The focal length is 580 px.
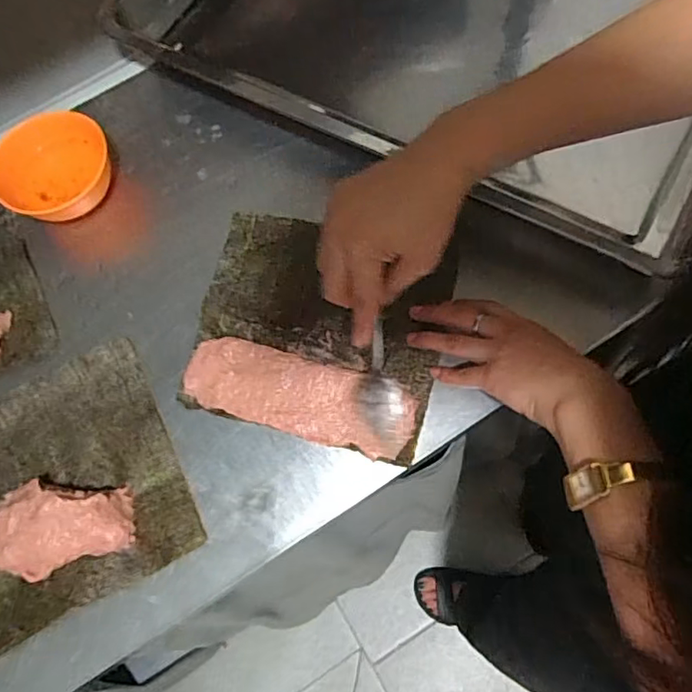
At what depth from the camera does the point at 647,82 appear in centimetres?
32.3

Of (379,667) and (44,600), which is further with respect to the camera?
(379,667)

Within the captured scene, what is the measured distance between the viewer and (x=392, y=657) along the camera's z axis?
3.772 feet

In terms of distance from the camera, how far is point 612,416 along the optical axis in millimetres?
325

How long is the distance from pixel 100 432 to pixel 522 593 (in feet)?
1.63

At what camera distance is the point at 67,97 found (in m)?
0.60

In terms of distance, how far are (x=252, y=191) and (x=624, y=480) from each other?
1.290 ft

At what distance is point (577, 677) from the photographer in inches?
21.76

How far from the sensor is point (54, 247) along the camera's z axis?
53.4 centimetres

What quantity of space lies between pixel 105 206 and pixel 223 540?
0.33 metres

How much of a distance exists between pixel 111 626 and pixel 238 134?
1.428 ft

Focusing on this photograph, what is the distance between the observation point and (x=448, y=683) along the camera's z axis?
1.13 metres

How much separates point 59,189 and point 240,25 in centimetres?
28.8

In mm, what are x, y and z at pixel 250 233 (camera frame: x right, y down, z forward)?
(-84, -100, 514)

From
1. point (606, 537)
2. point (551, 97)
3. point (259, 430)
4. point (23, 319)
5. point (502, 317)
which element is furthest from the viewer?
point (23, 319)

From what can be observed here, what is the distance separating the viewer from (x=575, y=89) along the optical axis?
330mm

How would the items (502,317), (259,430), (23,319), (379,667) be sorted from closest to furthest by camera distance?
(502,317)
(259,430)
(23,319)
(379,667)

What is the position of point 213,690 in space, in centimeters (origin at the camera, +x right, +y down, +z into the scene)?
(-25.6, 66.9, 113.6)

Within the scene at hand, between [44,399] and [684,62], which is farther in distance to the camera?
[44,399]

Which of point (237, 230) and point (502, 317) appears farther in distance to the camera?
point (237, 230)

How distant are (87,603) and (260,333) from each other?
234mm

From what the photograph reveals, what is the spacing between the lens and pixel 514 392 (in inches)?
14.87

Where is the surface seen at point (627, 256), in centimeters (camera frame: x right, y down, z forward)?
(20.9, -6.7, 42.2)
